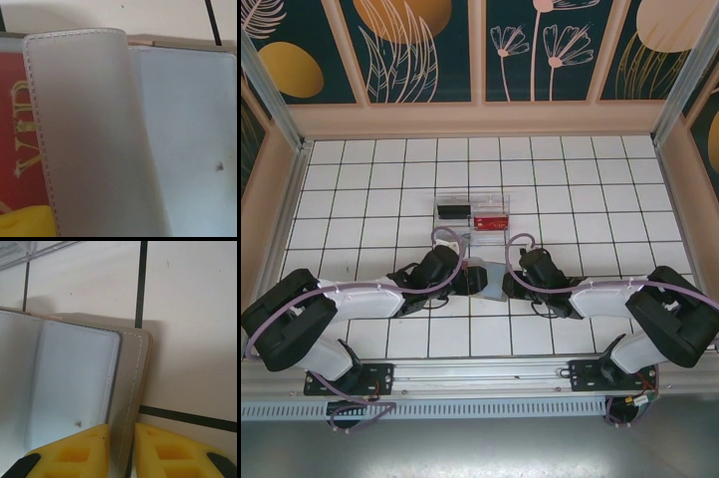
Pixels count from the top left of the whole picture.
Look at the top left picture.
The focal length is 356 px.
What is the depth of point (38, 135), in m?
0.10
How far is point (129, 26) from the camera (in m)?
0.15
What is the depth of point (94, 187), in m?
0.10
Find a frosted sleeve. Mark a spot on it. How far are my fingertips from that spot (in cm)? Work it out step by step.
Where the fingertips would meet: pixel (160, 222), depth ~ 9.4 cm
Frosted sleeve: pixel (94, 164), depth ~ 10.4 cm
Forward = object depth - fingertip depth = 10.4 - 9.4 = 1.0 cm
Right of the fingertips ~ -1.9 cm
Down from the fingertips ~ -1.4 cm
Distance = sqrt(forward**2 + right**2 + down**2) = sqrt(1.0**2 + (-1.9)**2 + (-1.4)**2) = 2.6 cm
